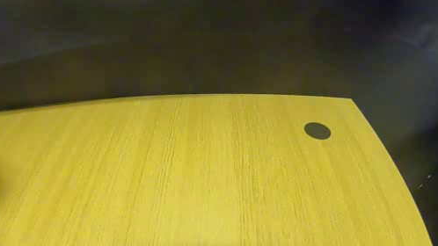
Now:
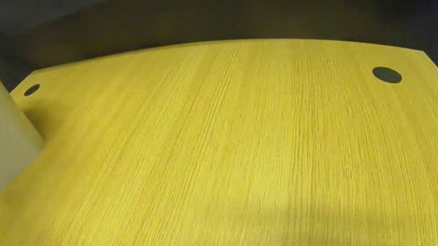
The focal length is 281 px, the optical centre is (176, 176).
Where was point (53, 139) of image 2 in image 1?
[4, 197]
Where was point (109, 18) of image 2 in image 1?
[53, 67]
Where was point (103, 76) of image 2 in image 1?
[46, 128]
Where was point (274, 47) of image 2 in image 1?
[212, 102]
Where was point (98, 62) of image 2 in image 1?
[38, 110]
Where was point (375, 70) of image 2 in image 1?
[307, 126]
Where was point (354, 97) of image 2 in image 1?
[286, 149]
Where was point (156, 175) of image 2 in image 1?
[122, 237]
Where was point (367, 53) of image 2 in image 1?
[299, 107]
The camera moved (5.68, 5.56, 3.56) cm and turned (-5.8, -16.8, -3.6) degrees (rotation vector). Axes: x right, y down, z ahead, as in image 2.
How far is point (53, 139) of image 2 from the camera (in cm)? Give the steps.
Same point in image 1: (4, 197)
Lens distortion: too large to triangulate
Estimated depth ≈ 46.8 cm
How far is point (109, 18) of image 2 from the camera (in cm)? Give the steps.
Same point in image 1: (53, 67)
Lens distortion: too large to triangulate
Estimated depth ≈ 50.4 cm
